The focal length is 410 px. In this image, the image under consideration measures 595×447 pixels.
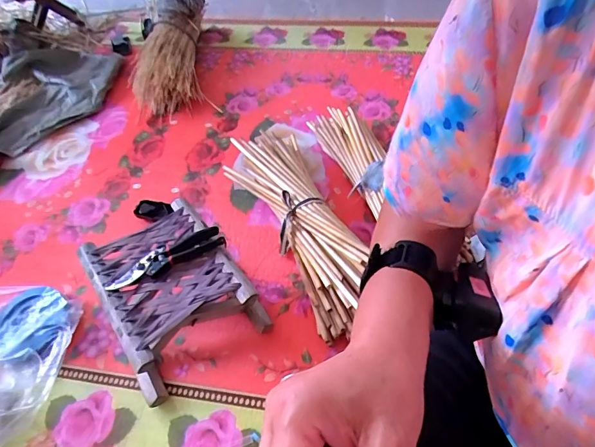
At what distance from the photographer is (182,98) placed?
1.264 meters

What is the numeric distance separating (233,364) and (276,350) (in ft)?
0.275

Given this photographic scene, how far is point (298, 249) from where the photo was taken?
843 millimetres

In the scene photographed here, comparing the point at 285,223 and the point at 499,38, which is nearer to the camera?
the point at 499,38

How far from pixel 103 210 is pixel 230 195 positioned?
316 mm

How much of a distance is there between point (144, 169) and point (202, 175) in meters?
0.159

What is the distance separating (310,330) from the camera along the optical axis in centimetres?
80.3

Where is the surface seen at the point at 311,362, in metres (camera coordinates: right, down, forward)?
(0.025, 0.257, 0.760)

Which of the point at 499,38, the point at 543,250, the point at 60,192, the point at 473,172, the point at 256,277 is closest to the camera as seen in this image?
the point at 499,38

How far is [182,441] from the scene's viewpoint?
68.3cm

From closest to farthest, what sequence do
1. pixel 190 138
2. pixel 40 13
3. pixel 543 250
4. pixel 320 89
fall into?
1. pixel 543 250
2. pixel 190 138
3. pixel 320 89
4. pixel 40 13

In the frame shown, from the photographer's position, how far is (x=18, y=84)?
1.322 metres

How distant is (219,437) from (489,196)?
2.018ft

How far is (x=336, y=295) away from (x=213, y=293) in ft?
0.727

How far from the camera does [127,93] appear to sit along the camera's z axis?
4.027ft

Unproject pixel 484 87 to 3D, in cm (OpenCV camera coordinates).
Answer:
(10.7, -7.8, 23.4)

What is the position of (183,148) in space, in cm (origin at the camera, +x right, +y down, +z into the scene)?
(-31.9, -21.0, 115.0)

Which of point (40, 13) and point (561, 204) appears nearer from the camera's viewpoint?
point (561, 204)

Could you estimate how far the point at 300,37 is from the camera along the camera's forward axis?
156.3 cm

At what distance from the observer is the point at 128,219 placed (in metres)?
0.989

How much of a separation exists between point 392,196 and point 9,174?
1.147 m

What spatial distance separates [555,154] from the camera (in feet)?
0.722

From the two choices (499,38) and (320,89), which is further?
(320,89)
